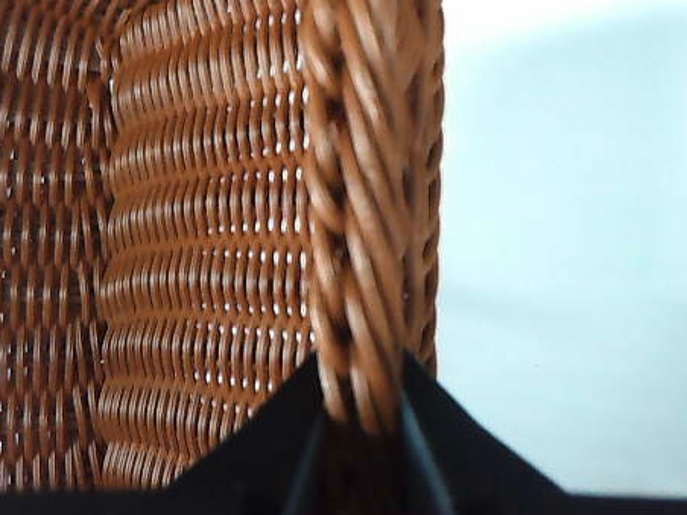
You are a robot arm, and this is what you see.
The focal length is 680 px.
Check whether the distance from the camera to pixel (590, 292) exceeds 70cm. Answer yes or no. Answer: no
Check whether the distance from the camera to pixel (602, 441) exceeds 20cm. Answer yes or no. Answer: yes
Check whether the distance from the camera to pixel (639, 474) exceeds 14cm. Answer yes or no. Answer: yes
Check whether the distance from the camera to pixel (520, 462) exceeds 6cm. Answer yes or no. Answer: yes
